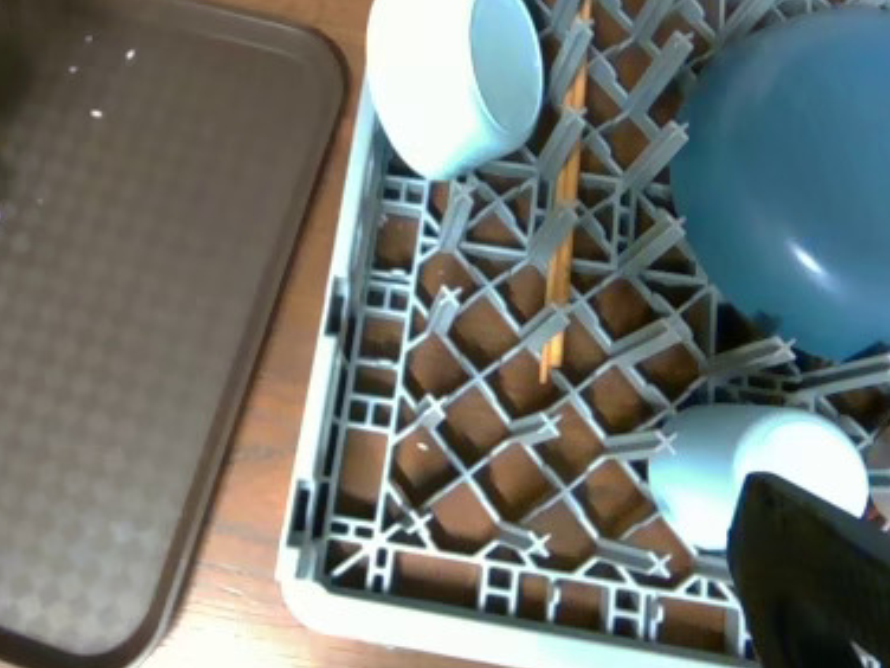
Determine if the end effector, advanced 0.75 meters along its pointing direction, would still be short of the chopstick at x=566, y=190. no
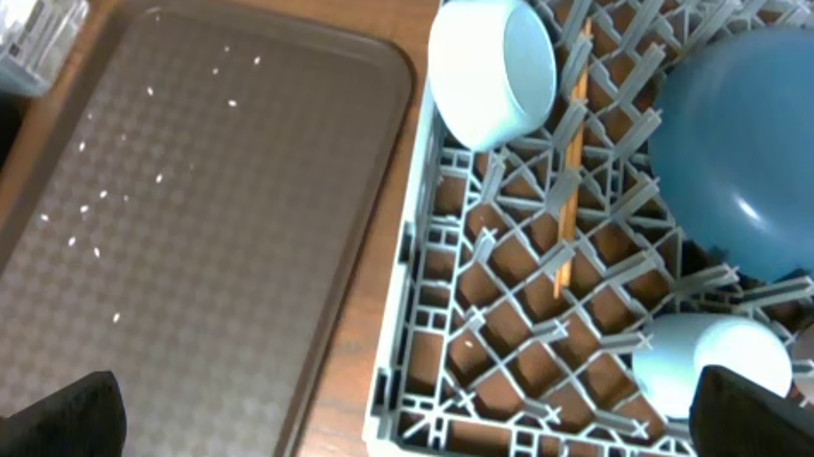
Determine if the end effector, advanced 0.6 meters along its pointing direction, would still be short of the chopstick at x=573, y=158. no
